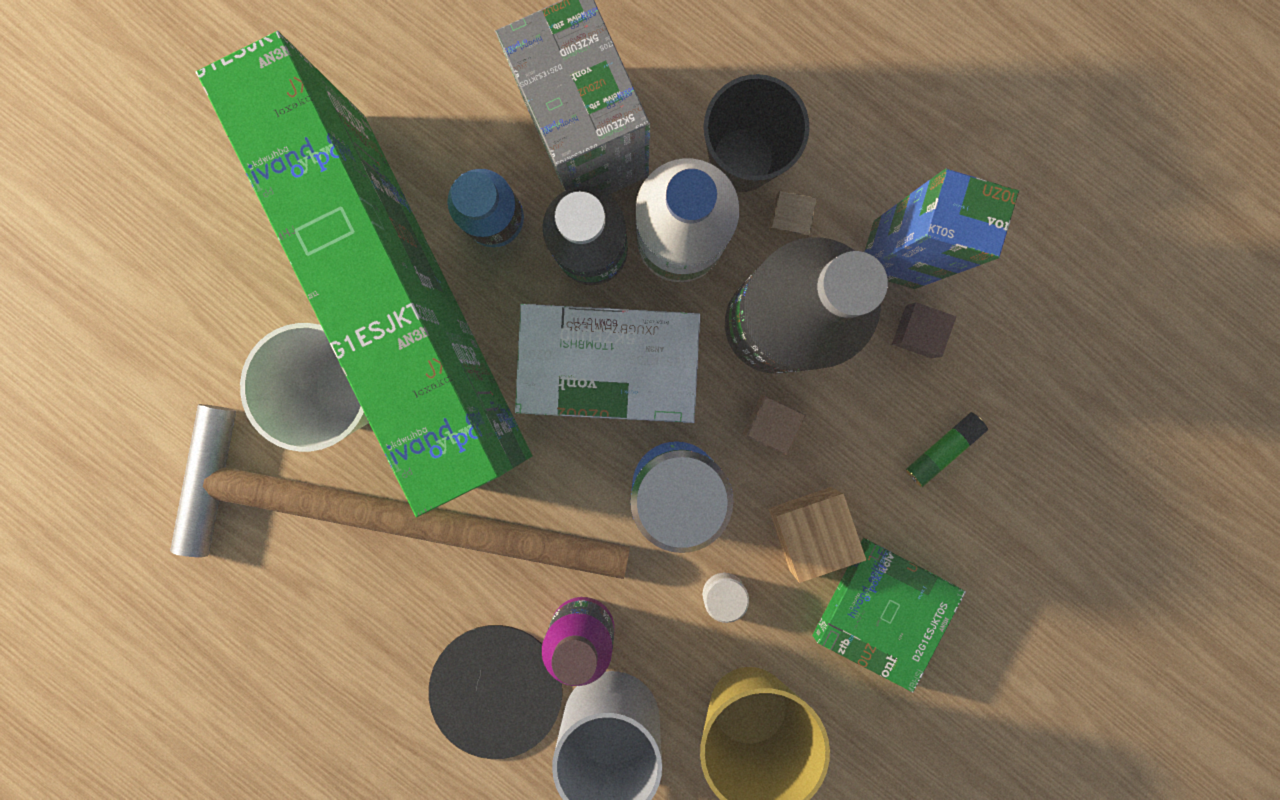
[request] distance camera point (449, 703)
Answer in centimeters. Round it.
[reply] 79 centimetres
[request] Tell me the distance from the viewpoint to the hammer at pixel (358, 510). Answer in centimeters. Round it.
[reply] 77 centimetres
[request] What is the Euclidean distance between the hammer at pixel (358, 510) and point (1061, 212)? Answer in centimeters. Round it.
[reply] 57 centimetres
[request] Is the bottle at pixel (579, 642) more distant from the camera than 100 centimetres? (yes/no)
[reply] no
